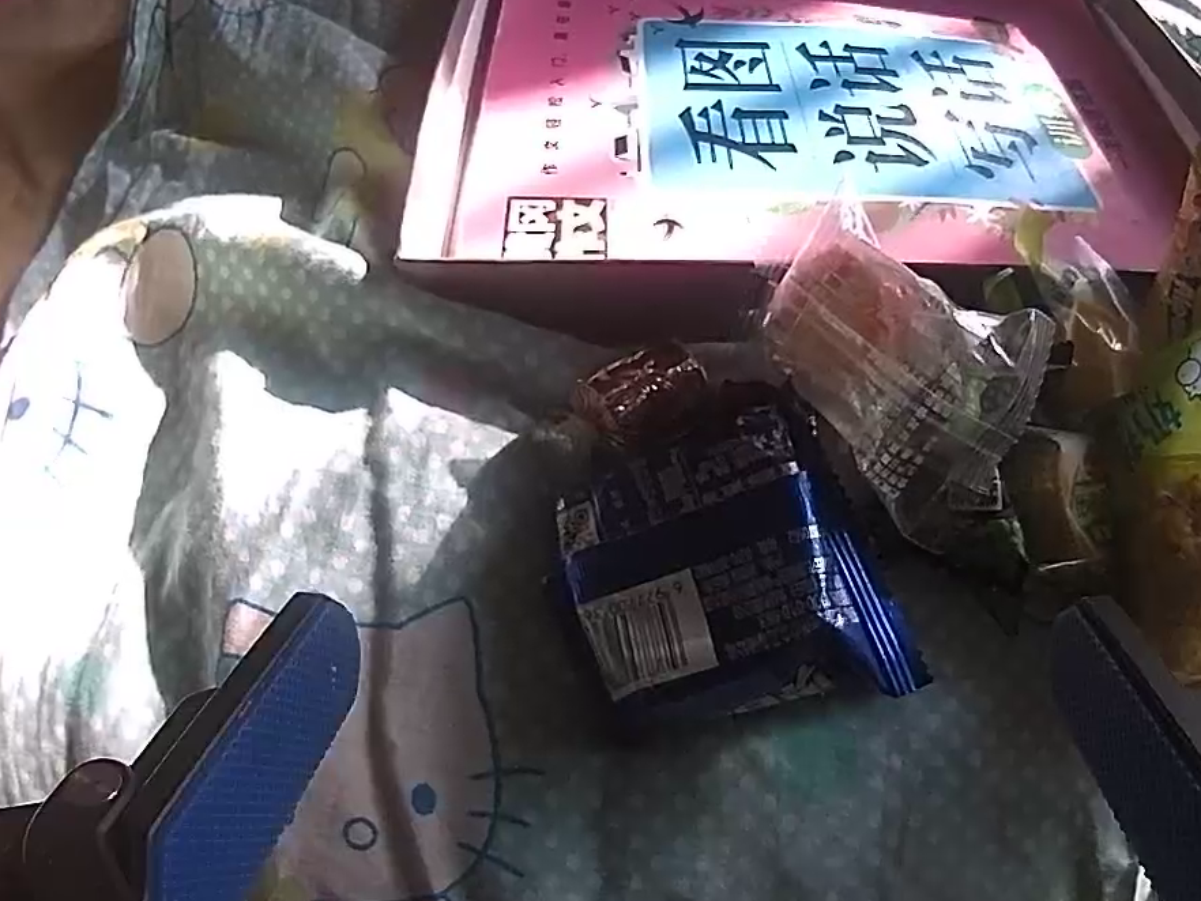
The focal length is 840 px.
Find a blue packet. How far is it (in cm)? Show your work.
Location: (716, 575)
Edges: (583, 635), (854, 538)
Apparent span = √((854 − 583)² + (635 − 538)²) = 288 px
Actual span ≈ 5.9 cm
Depth = focal length × actual span ÷ apparent span = 840 × 5.9 ÷ 288 = 17.2 cm
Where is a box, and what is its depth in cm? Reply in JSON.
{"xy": [648, 102], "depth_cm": 29.8}
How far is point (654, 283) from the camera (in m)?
0.210
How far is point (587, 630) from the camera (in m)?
0.167
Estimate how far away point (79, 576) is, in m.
0.170
